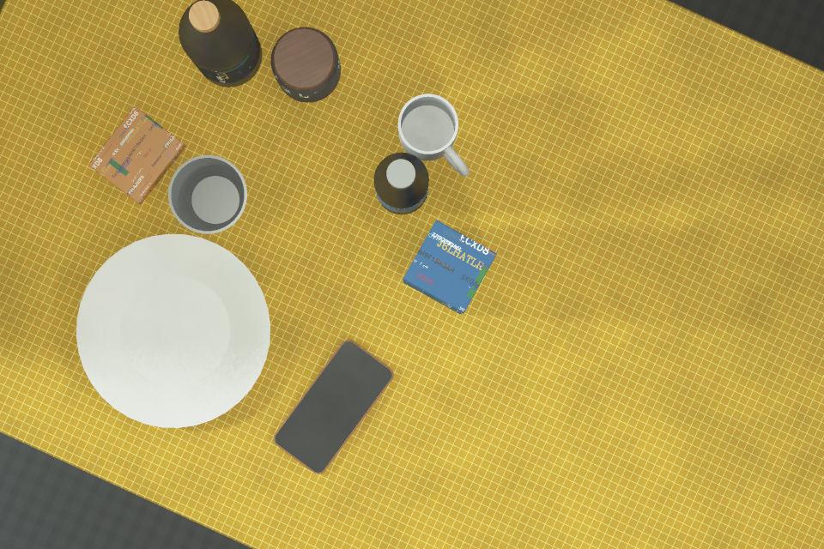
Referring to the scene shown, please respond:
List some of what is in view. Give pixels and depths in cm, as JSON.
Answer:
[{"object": "jar", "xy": [305, 64], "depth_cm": 234.2}, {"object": "plate", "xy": [172, 330], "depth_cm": 244.1}]

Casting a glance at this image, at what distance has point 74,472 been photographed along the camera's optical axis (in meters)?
3.170

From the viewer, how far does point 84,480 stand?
3169 mm

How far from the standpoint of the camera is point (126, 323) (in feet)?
8.008

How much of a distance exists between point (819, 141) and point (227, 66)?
2.262ft

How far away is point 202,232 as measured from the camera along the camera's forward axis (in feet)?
7.710

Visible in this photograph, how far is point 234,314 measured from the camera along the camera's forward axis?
2438mm

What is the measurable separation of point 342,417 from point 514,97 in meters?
0.416

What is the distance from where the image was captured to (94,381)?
7.945 feet

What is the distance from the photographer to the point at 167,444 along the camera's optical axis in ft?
8.009

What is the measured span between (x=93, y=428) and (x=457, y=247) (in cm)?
49.4

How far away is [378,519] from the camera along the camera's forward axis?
2.439 m

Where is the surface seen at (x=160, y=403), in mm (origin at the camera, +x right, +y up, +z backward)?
(-287, -147, -2430)

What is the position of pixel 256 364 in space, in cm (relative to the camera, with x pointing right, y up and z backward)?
(-17.7, -10.3, -242.4)

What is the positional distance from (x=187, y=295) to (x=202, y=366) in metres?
0.083
